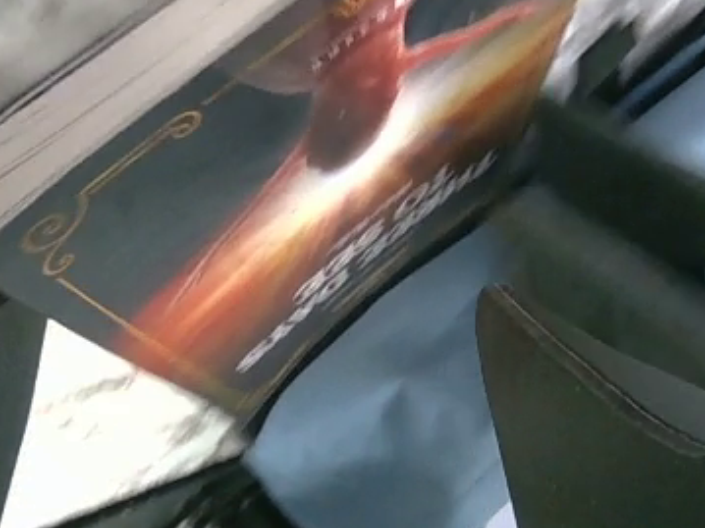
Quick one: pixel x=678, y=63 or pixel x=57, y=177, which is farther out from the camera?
pixel x=678, y=63
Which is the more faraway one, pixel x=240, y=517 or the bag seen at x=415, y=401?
pixel x=240, y=517
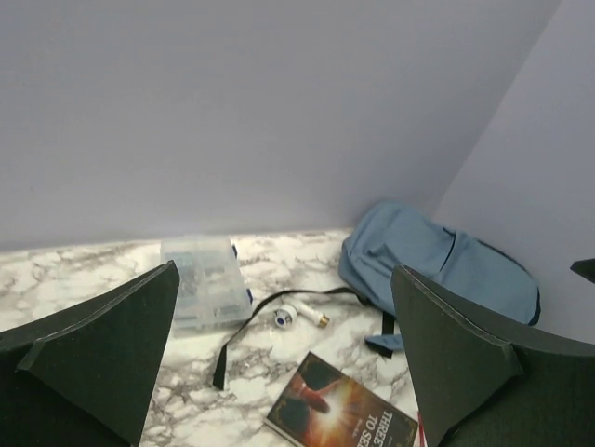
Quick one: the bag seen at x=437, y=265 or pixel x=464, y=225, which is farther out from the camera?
pixel x=464, y=225
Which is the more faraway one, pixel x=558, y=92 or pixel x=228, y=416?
pixel x=558, y=92
